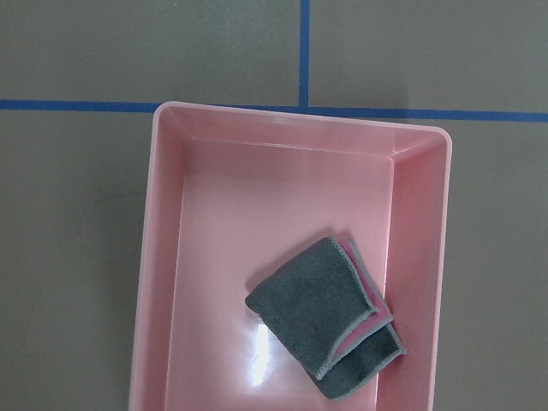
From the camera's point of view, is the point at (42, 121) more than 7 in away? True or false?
True.
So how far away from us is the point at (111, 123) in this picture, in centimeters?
41.3 cm.
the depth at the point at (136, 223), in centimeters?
41.4 cm.
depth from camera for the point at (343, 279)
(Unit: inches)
15.8 in.
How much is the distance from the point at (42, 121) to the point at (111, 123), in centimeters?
7.1 cm.
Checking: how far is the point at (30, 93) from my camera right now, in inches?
16.1 in.
